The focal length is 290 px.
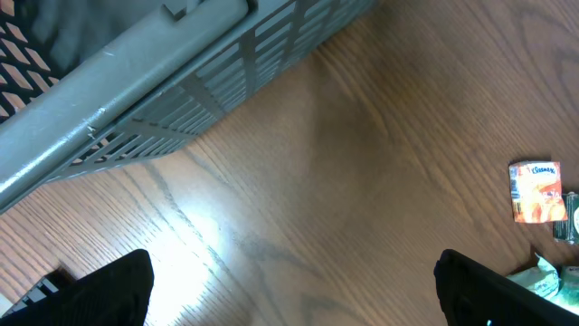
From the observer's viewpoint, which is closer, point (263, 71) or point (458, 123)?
point (263, 71)

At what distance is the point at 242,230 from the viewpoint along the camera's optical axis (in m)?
0.353

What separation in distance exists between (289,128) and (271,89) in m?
0.052

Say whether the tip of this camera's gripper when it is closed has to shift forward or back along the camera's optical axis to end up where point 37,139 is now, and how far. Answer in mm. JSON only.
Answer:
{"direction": "back", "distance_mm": 17}

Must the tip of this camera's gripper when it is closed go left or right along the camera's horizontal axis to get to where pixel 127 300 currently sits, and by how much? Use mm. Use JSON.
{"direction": "left", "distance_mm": 48}

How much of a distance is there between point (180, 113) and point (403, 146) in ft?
0.926

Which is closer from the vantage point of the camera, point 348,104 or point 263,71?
point 263,71

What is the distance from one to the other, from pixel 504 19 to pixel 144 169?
499 millimetres

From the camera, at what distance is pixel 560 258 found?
0.386m

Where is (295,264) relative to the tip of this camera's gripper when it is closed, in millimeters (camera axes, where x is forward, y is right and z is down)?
(262, 5, 89)

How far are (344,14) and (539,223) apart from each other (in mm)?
373

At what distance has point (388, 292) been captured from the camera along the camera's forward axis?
14.42 inches

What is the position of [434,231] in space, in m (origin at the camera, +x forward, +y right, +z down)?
(0.373, 0.182, 0.086)

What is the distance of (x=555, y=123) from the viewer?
1.277 ft

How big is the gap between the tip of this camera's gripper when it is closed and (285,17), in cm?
12.3

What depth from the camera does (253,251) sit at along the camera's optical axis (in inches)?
13.92

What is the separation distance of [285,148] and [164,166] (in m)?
0.145

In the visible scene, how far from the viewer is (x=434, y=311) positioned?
371mm

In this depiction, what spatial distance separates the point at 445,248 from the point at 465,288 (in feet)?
1.124

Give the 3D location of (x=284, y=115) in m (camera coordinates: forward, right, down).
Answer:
(0.359, -0.009, -0.059)

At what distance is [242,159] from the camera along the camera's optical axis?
354mm

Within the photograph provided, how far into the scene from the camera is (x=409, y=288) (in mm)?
369

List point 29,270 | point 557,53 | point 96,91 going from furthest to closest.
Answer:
point 557,53 → point 29,270 → point 96,91

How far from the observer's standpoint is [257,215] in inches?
13.96

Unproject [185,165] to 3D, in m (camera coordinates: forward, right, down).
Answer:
(0.348, -0.126, 0.002)

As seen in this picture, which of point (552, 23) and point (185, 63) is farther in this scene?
point (552, 23)

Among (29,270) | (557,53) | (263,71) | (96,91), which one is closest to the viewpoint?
(96,91)
